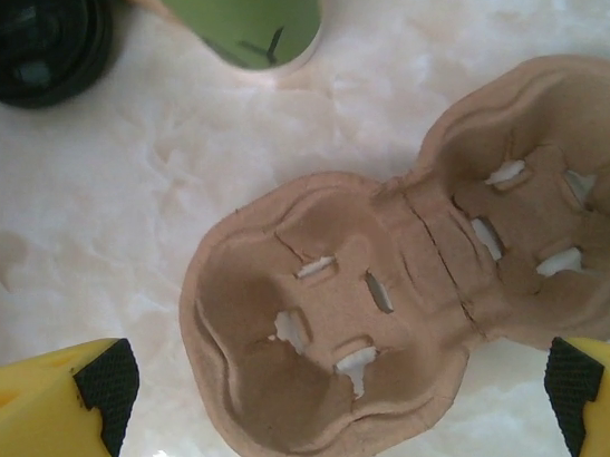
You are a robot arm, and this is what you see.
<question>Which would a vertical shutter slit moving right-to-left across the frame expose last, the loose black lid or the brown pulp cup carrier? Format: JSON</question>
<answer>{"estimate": "the loose black lid"}</answer>
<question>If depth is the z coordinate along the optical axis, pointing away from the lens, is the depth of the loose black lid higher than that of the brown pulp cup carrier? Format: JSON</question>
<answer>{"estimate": "yes"}</answer>
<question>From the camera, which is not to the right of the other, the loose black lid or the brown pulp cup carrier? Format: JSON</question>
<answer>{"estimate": "the loose black lid"}</answer>
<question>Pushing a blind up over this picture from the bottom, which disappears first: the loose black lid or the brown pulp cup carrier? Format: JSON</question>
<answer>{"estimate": "the brown pulp cup carrier"}</answer>
